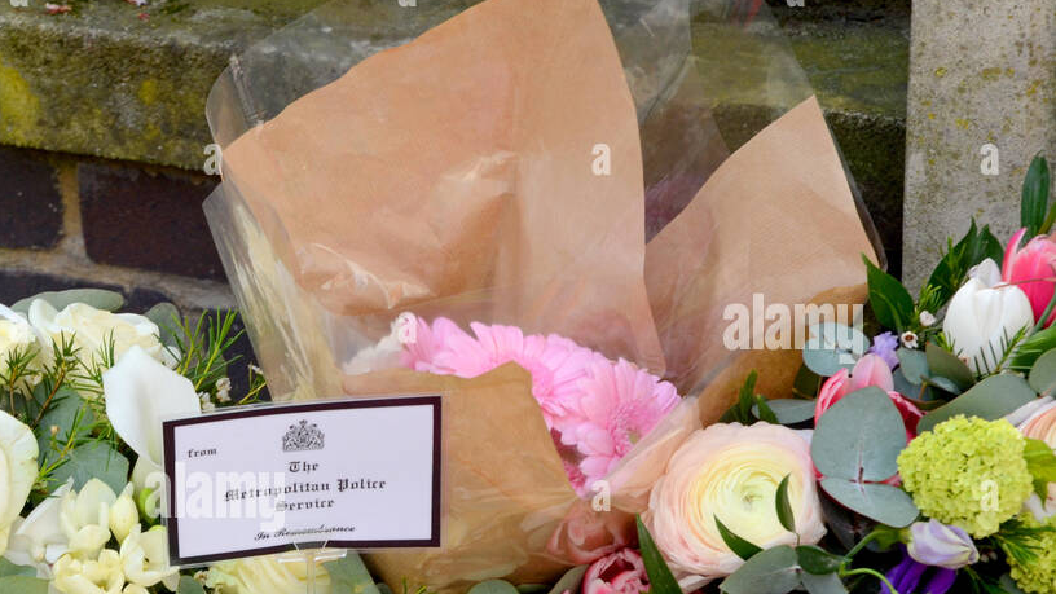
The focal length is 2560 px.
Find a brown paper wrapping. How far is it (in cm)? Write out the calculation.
Position in the image: (527, 258)
Endpoints: (229, 212), (859, 298)
Size in the image = √((859 - 229)² + (298 - 212)²) = 636 px
True size ≈ 28.2 cm
Distance from the camera = focal length · true size / size in the image = 2560 · 28.2 / 636 = 113.5 cm
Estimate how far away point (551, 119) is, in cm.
113.9
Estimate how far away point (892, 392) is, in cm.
107.5
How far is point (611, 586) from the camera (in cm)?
111.0
